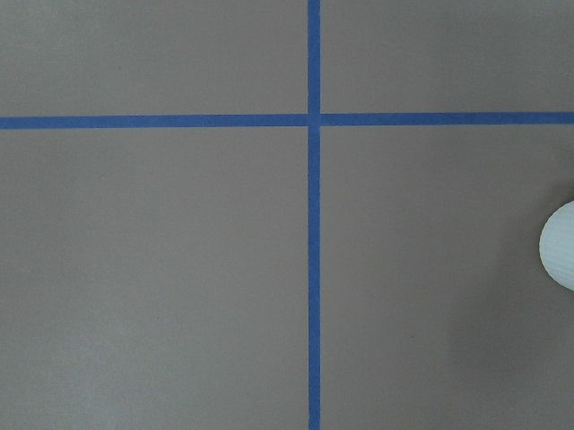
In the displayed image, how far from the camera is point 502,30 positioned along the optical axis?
1.086ft

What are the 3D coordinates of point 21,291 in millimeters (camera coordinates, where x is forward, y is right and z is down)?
(354, -226, 63)

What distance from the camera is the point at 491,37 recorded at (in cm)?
33.2

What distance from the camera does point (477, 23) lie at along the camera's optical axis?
0.331 m

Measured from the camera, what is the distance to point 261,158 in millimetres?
342

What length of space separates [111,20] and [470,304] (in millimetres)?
375

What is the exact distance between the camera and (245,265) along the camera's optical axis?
1.147 ft

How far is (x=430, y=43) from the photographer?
333 mm

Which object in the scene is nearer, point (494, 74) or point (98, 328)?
point (494, 74)

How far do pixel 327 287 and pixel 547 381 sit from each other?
205 mm

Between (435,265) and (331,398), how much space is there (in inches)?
5.67

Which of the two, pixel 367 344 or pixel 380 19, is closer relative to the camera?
pixel 380 19

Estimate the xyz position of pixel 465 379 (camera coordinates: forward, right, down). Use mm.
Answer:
(355, 152, 138)

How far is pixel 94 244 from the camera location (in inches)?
13.77

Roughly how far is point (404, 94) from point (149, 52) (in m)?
0.208

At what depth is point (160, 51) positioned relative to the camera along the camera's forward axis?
13.23 inches

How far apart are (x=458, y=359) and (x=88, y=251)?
32.6 centimetres

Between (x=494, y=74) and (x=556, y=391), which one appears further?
(x=556, y=391)

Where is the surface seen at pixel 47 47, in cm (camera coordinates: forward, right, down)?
(33.7, -19.5, -13.8)

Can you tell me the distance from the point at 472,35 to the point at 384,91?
82 millimetres

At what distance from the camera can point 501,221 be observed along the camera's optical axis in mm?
343
